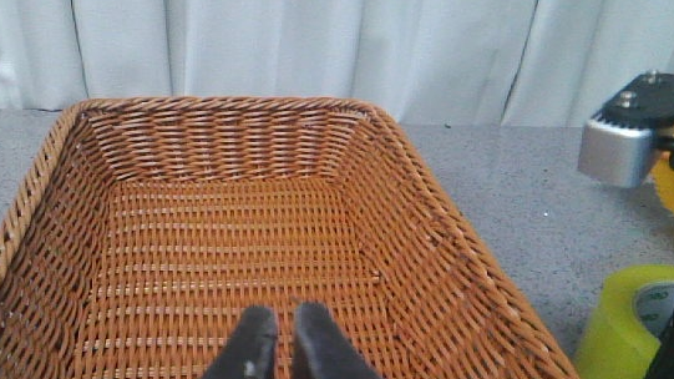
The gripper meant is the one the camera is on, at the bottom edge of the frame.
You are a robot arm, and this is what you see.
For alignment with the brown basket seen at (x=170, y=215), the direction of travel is left.
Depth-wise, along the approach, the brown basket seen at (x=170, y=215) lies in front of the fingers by 30.3 centimetres.
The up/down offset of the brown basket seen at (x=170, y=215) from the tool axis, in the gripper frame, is 8.6 centimetres down.
